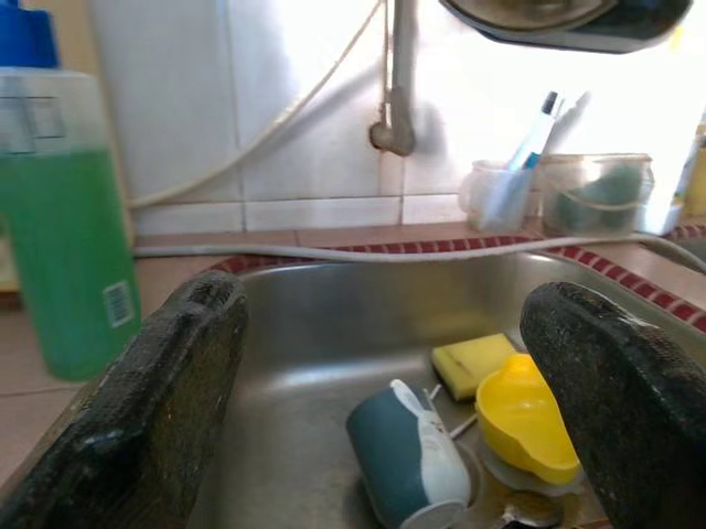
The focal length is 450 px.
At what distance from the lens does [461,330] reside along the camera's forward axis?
1.726ft

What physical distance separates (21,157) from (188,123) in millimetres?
261

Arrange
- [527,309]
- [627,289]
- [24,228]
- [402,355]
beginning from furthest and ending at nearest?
[402,355] → [627,289] → [24,228] → [527,309]

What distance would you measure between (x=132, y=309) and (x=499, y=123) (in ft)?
1.48

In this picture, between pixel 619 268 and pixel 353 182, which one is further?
pixel 353 182

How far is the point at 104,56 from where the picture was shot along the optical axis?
0.42m

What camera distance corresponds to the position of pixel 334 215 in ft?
1.74

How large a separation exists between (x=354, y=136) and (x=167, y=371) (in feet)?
1.53

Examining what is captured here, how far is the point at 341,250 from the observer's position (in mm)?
473

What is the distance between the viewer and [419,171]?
21.07 inches

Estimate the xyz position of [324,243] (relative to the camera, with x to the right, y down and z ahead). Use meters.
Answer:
(-0.032, -0.023, 0.492)

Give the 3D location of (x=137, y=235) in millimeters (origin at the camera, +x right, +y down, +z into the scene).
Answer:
(-235, -31, 483)

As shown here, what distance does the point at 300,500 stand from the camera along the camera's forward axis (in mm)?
373

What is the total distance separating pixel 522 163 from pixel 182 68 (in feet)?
1.21

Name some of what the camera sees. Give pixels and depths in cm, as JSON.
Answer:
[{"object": "spoon", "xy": [527, 514], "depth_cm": 35.9}]

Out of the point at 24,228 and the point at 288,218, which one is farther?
the point at 288,218

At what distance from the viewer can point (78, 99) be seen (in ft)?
0.74

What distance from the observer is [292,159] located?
1.628ft
